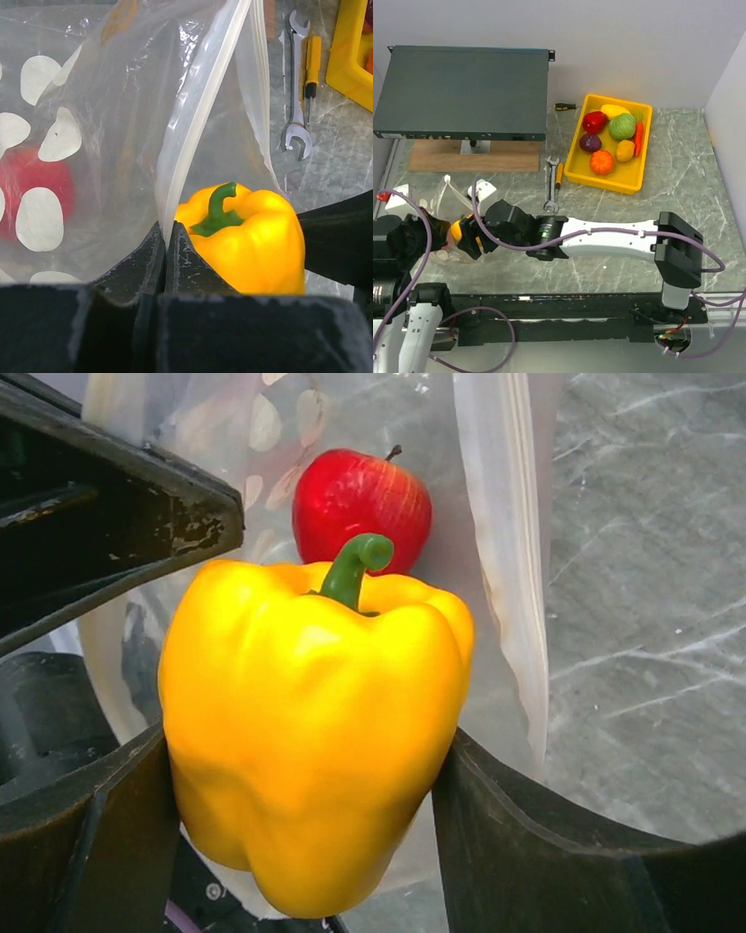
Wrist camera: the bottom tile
- To pick up the yellow bell pepper at pixel (317,726), how wide is it across, in meters? Number only.
= 0.064
- Give the depth of the apple at pixel (361,494) relative to the camera. (in meters) Number only.
= 0.266
- Report the depth value at the yellow bell pepper at pixel (317,726). (in meters) Number only.
= 0.099
